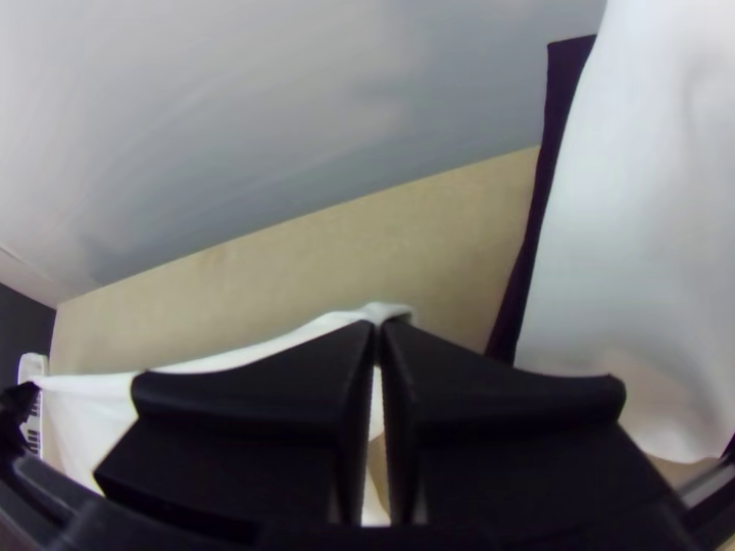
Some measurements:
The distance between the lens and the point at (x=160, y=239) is 0.563 m.
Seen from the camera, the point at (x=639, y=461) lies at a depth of 0.031 m.
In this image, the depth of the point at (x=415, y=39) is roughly 0.265 m.
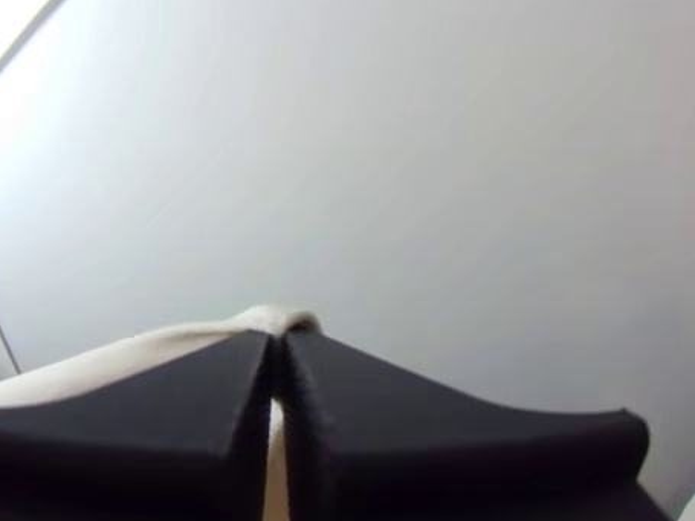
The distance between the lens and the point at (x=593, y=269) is 0.595 m.
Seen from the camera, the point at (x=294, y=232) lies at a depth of 0.710 m.
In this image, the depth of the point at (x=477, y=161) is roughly 0.604 m.
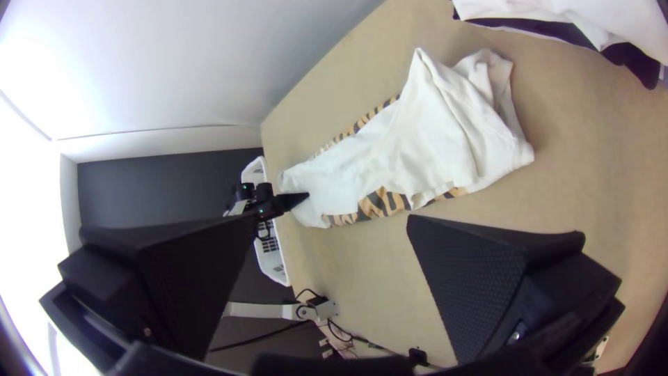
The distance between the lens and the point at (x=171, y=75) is 0.631 m.
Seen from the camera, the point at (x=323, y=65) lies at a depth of 0.570 m.
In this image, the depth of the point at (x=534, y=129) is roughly 0.222 m.
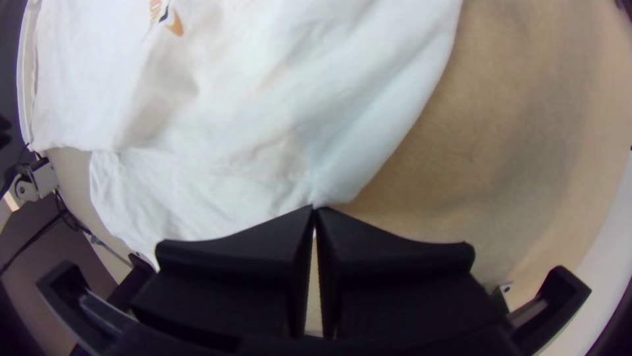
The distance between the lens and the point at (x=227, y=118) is 0.105 m.
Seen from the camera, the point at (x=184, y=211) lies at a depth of 0.137 m.
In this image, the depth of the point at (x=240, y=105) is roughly 0.102 m.
